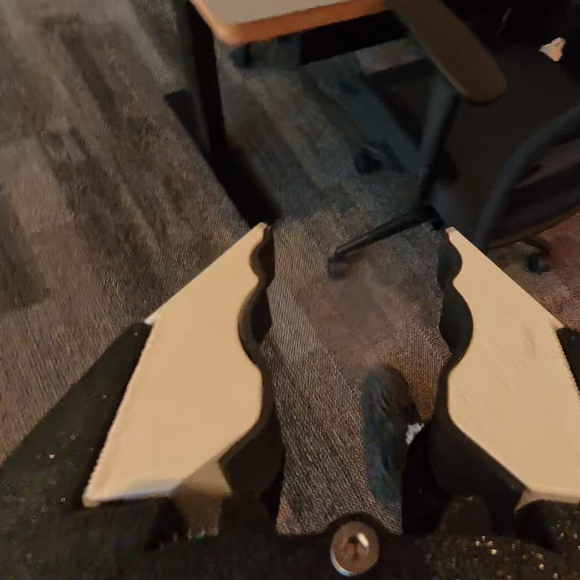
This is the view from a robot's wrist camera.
Estimate the distance between the camera and the spot at (36,376). No need to be exact.
105cm
Estimate the distance between the camera and the spot at (407,289). No need to be exact.
116cm
Estimate the distance between the camera and the spot at (194,260). No need to be exact.
118cm
Estimate the distance between the camera and the spot at (181,472). No need to be exact.
7cm
Estimate the distance between the camera and the spot at (236,472). No need to be exact.
7cm
Estimate the distance between the camera and the spot at (47,241). No need to be exact.
119cm
The spot at (330,256) — depth? No need to be exact.
115cm
